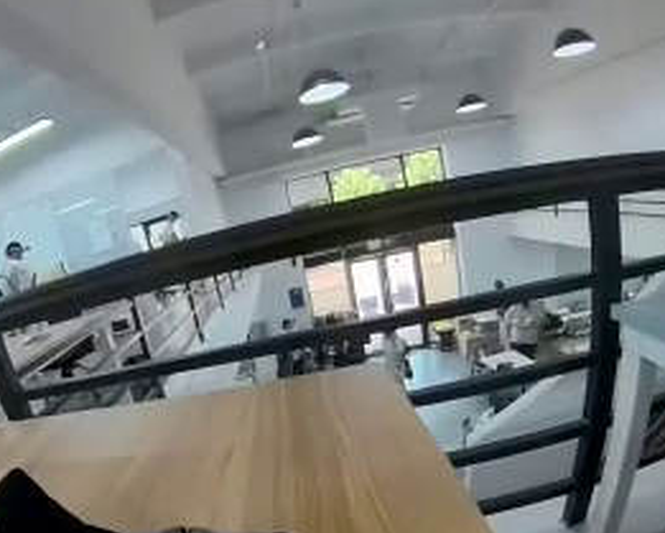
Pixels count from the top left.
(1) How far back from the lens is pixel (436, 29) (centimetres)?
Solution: 565.5 cm
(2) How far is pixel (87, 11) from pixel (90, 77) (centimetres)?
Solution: 45.5 cm
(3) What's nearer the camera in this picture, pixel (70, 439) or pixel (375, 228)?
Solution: pixel (70, 439)
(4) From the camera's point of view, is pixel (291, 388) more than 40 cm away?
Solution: yes
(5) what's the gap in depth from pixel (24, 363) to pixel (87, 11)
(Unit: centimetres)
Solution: 96.3 cm
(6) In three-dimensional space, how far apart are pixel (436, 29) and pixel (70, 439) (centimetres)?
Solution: 670.9 cm
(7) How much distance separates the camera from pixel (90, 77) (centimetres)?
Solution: 199.0 cm
